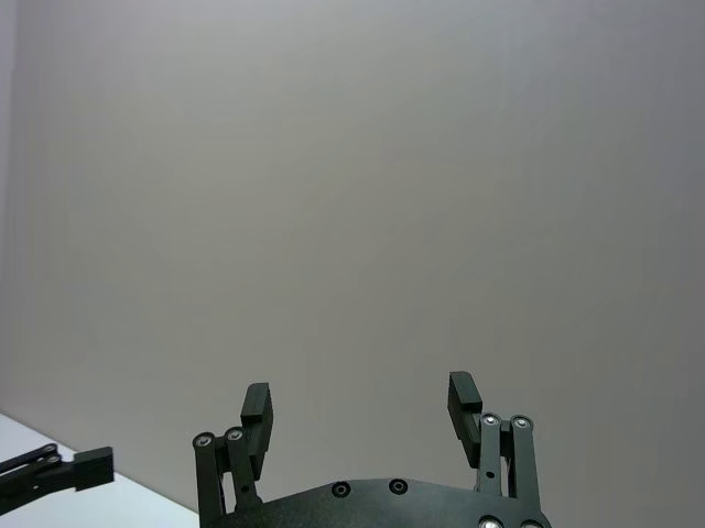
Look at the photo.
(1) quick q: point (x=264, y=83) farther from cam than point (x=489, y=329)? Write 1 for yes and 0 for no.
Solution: 1
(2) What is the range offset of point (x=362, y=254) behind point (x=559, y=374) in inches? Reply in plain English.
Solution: Just about 3.0 in.
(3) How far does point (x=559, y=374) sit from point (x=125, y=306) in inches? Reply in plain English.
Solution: I'd say 18.7 in.
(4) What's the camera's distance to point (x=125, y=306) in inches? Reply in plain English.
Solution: Approximately 20.6 in.
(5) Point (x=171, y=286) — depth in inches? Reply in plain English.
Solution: It's 19.4 in away.
